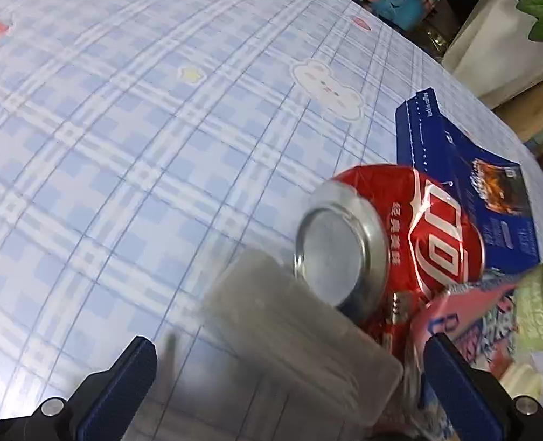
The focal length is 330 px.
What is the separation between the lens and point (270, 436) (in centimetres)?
13.0

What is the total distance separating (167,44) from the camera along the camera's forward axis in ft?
0.676

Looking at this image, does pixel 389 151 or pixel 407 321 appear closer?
pixel 407 321

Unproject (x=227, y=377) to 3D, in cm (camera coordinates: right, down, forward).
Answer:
(-2.1, 7.0, 13.6)

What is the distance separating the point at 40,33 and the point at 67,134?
0.110m

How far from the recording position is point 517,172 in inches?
10.56

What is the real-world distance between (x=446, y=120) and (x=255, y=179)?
21.4 centimetres

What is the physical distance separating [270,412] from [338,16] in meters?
0.380

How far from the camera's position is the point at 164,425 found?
0.117 meters

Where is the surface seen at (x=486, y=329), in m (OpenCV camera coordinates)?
(0.124, 0.061, 0.154)

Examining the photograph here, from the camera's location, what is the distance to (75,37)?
179 millimetres

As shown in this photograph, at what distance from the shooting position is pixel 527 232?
233 mm

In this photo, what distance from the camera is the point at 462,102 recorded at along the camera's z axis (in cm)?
36.4

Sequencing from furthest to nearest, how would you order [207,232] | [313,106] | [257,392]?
[313,106]
[207,232]
[257,392]

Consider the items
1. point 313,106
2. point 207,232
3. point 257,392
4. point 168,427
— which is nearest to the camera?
point 168,427

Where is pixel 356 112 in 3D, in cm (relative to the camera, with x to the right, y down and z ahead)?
(6.7, -8.7, 25.0)

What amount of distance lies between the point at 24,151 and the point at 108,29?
116 millimetres

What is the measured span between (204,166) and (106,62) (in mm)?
104

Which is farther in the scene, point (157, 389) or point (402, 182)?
point (402, 182)

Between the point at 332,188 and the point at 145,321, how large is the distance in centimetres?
9.9

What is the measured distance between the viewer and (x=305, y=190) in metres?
0.196

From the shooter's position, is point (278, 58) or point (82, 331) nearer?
point (82, 331)

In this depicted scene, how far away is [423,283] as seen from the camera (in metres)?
0.163
